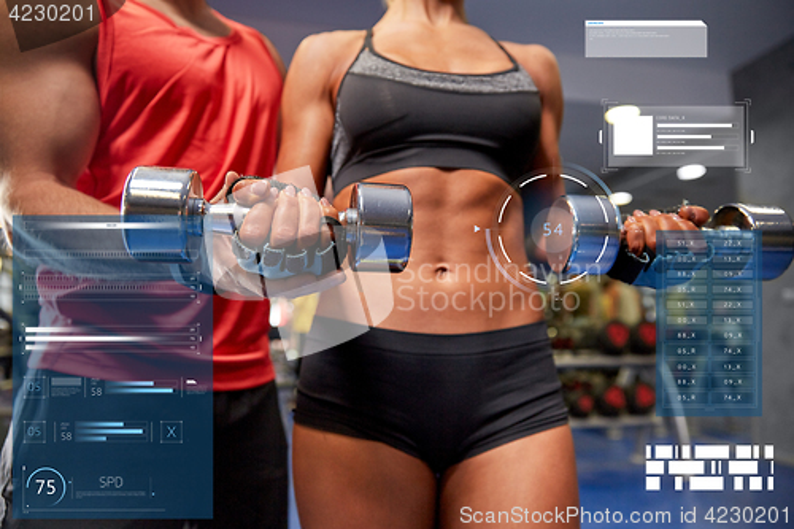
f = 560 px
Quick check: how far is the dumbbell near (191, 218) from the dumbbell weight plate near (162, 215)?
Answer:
2.4 cm
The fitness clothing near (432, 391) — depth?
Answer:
77.3 cm
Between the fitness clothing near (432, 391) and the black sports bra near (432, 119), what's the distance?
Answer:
38.3 cm
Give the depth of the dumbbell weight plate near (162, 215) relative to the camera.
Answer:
47.6 cm
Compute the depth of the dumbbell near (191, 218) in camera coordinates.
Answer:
49.0 cm
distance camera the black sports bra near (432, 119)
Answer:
79.3 cm
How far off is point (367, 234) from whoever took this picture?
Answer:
50.3 cm
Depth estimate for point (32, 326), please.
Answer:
72.1 cm
